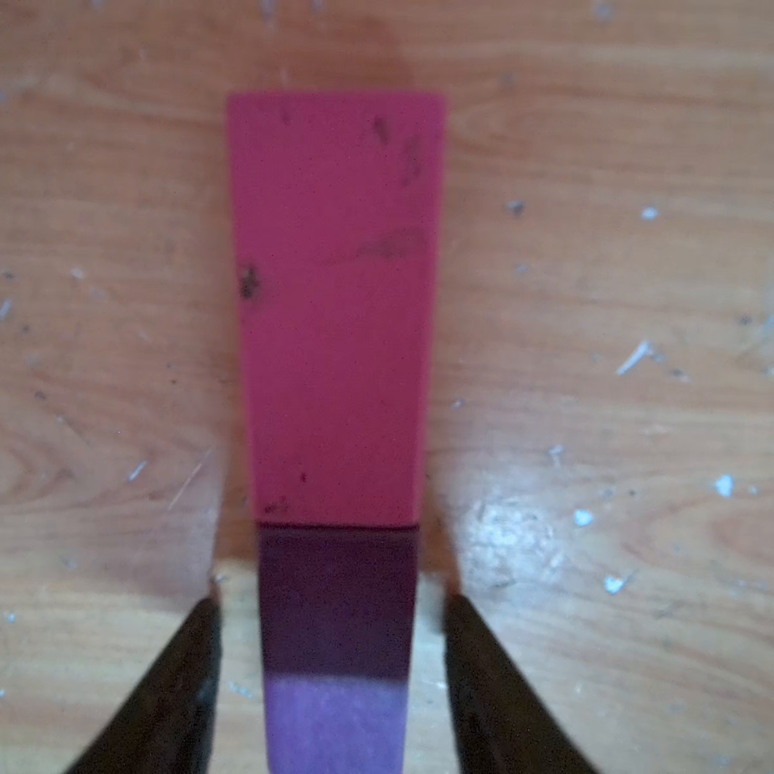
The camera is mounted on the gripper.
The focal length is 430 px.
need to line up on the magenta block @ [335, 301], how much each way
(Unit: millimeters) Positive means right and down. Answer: 0, -68
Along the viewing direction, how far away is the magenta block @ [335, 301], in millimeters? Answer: 63
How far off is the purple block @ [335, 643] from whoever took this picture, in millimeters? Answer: 79
